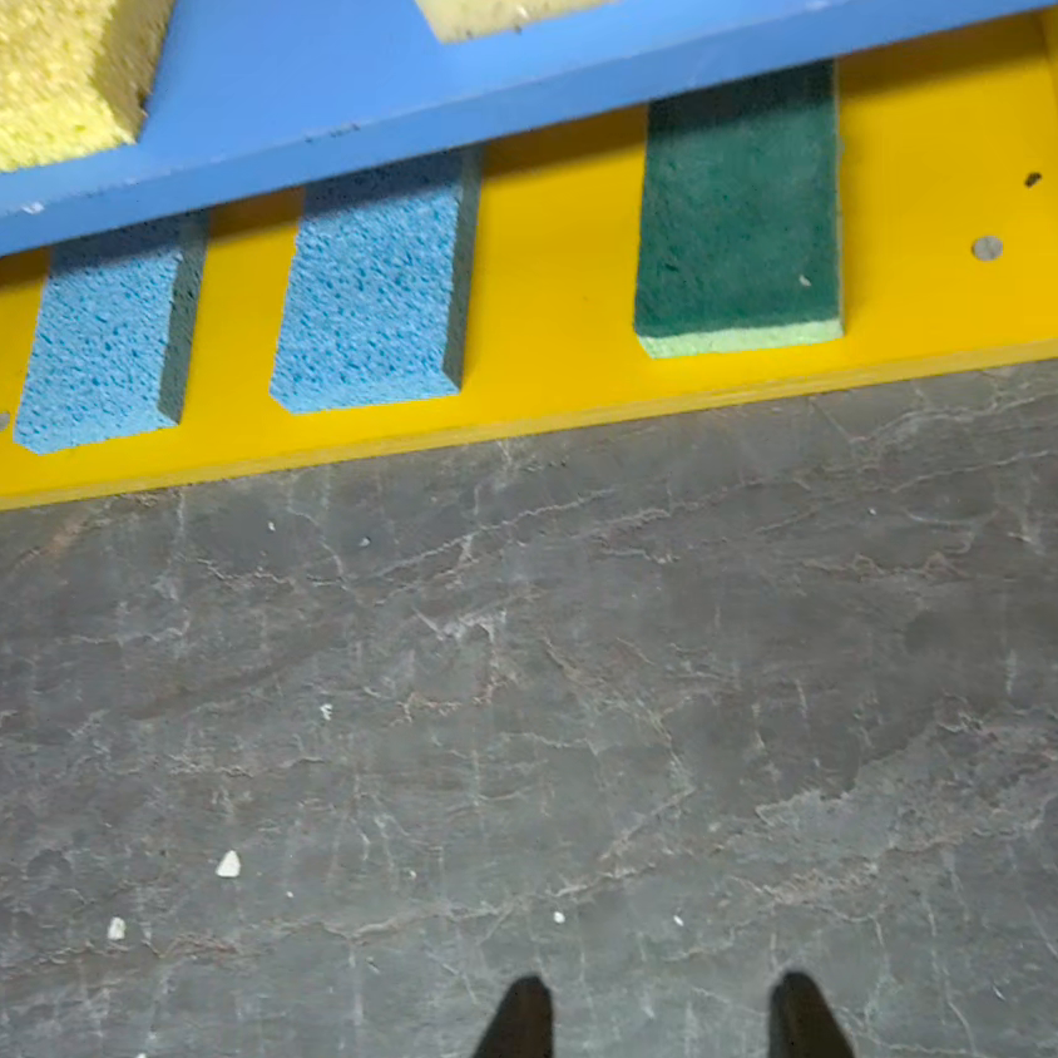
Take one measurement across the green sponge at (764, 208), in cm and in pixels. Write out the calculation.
Real size ≈ 6.8 cm
Edge pixels: (643, 212), (838, 206)
Size in pixels = √((838 − 643)² + (212 − 206)²) = 195 px
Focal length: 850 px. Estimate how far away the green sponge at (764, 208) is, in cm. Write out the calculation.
Distance from the camera = focal length × real size / size in pixels = 850 × 6.8 / 195 = 29.6 cm
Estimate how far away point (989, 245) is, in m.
0.283
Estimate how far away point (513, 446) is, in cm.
32.4
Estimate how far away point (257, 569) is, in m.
0.338
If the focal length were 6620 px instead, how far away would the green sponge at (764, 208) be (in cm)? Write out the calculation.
Distance from the camera = focal length × real size / size in pixels = 6620 × 6.8 / 195 = 230.9 cm
